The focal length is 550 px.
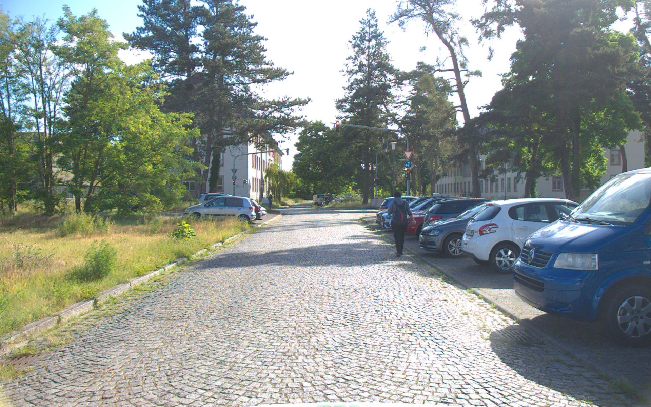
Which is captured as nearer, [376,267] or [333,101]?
[376,267]

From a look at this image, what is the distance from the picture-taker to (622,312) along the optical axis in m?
5.90

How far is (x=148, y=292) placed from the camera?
926 centimetres

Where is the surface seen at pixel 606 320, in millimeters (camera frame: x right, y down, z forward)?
(3062, 1274, 6093)

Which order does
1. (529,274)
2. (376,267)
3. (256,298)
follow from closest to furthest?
(529,274), (256,298), (376,267)

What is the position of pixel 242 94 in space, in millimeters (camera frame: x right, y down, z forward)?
(-8578, -9762, 53046)

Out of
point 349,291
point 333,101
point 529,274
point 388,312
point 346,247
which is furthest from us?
point 333,101

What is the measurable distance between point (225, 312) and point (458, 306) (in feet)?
10.9

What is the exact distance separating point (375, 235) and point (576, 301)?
1620 cm

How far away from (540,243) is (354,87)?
67692 millimetres

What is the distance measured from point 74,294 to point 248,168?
231ft

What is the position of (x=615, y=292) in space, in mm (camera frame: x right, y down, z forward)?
(3127, 966, 6009)

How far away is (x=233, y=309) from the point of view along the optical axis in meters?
7.43

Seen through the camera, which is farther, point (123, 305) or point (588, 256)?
point (123, 305)

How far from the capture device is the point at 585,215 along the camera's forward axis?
694 cm

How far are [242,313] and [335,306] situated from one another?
4.21 ft

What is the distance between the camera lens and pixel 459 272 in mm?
11684

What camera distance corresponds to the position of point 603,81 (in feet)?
90.3

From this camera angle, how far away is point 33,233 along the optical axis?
20.6 metres

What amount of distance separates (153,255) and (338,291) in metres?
6.02

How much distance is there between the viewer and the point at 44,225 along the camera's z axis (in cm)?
2341

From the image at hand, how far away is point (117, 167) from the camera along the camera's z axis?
25712 mm

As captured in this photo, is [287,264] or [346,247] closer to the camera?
[287,264]
